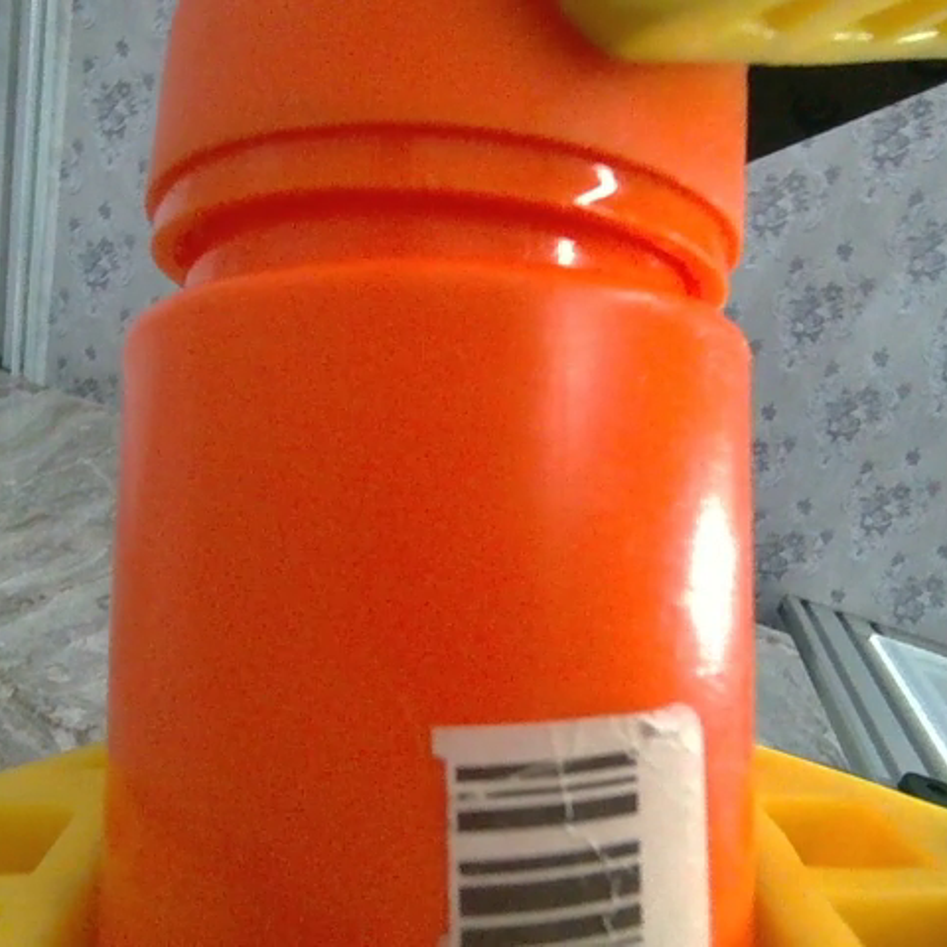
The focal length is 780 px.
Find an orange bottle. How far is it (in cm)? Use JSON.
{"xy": [435, 606], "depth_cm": 4.8}
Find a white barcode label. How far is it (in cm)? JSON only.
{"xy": [579, 843], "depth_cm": 4.8}
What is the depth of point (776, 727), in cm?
48.0
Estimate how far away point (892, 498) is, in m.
0.615
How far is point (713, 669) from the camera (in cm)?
5.5
